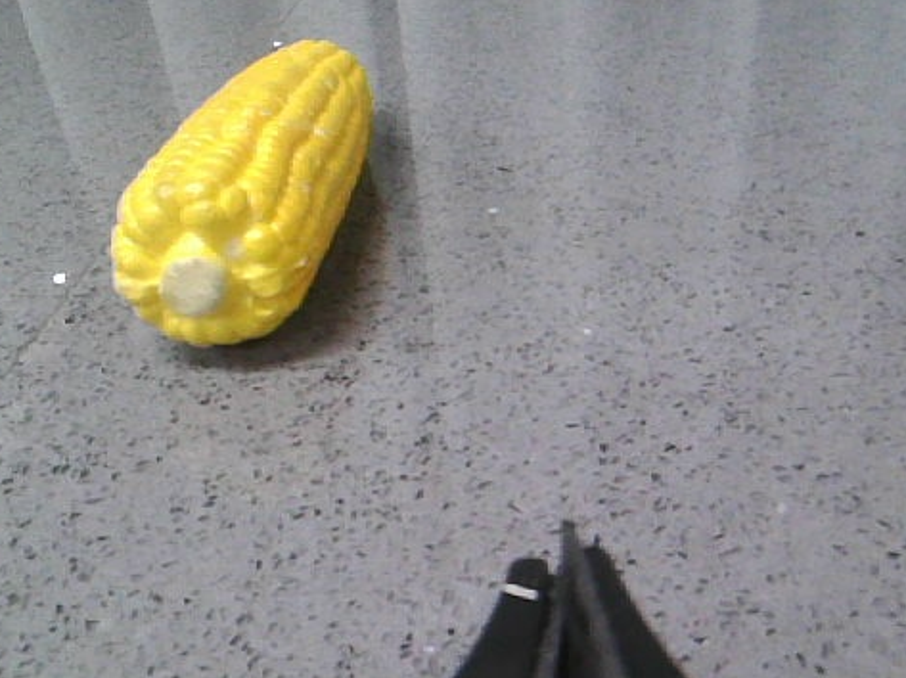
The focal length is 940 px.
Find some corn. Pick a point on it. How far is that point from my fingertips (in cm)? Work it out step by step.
Where the fingertips would meet: at (571, 627), depth ≈ 11.7 cm
Corn: at (246, 188), depth ≈ 22.3 cm
Forward = object depth - fingertip depth = 22.3 - 11.7 = 10.6 cm
Right of the fingertips ≈ -7.4 cm
Down from the fingertips ≈ -7.4 cm
Total distance = √(forward² + right² + down²) = √(10.6² + (-7.4)² + (-7.4)²) = 14.9 cm
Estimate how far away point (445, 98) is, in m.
0.404
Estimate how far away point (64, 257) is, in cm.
29.1
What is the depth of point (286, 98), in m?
0.267
